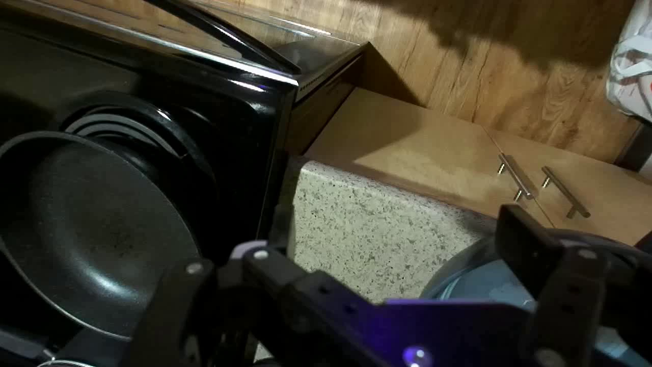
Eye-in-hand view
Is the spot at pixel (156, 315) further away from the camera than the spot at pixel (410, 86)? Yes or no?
no
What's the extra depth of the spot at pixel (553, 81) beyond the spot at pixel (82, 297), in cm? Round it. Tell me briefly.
by 58 centimetres
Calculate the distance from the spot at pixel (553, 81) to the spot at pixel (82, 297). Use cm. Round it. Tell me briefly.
It's about 121 centimetres.
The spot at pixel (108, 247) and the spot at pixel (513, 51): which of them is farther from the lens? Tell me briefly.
The spot at pixel (513, 51) is deeper.
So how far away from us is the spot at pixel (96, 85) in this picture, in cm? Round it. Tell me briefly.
Approximately 42 centimetres.
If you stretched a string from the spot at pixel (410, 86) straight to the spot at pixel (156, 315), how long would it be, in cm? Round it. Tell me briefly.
About 114 centimetres, straight-line.
